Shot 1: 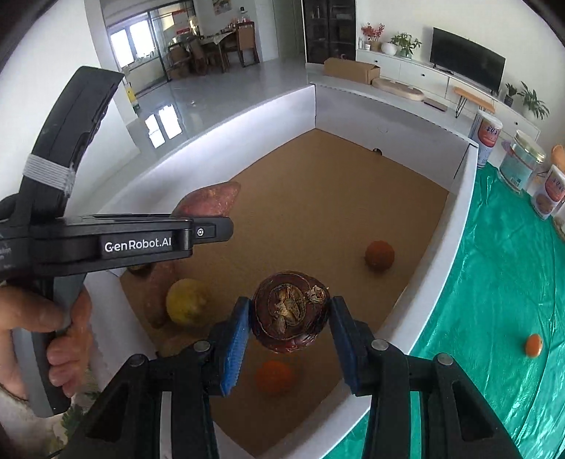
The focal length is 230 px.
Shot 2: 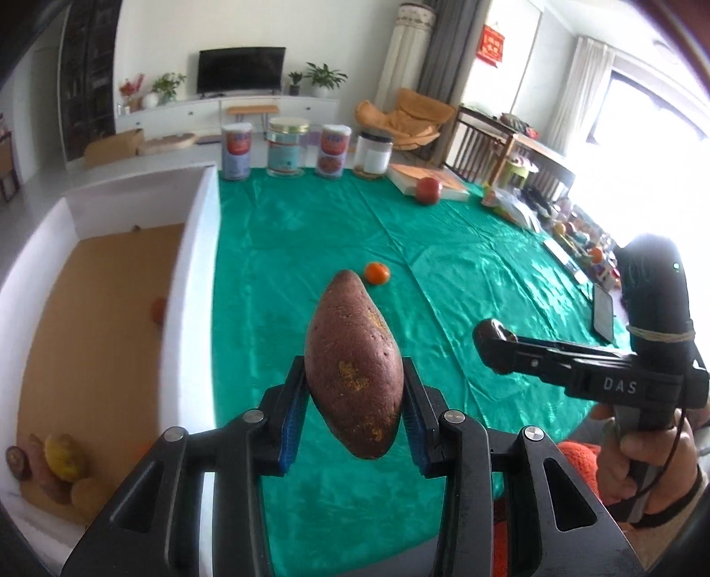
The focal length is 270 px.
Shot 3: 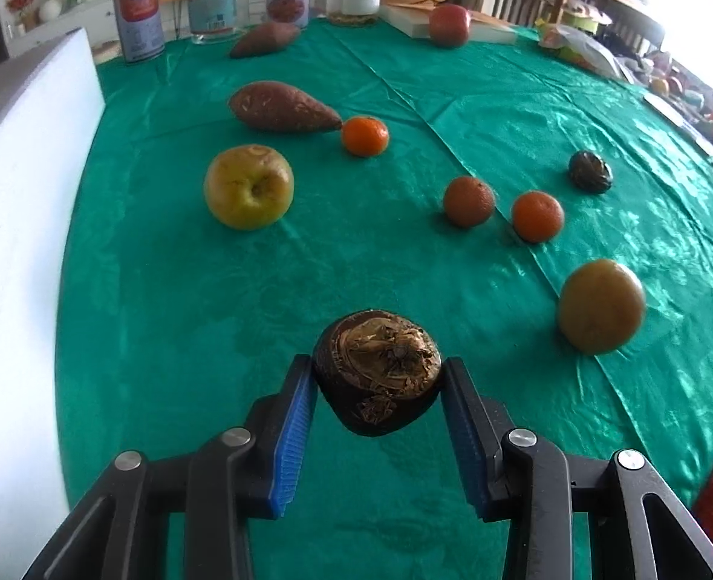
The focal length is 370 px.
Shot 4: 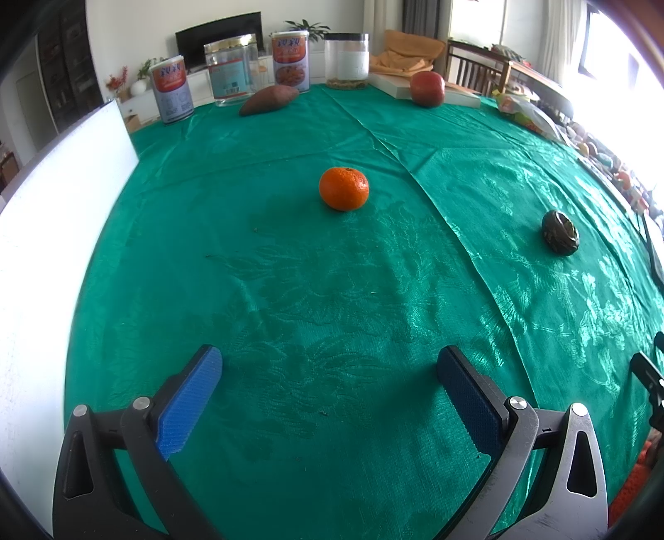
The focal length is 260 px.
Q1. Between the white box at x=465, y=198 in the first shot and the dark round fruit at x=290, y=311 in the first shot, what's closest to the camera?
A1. Looks like the dark round fruit.

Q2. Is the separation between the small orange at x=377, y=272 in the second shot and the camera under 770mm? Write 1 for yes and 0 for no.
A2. 1

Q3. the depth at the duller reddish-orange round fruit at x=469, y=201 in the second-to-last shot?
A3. Around 208mm.

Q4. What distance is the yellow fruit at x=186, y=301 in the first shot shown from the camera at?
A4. Depth: 184mm.

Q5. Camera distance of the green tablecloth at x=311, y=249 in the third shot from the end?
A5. It's roughly 407mm from the lens.

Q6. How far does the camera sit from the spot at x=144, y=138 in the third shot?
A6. That's 266mm.

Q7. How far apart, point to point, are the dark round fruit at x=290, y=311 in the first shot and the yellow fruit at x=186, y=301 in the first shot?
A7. Somewhere around 125mm.

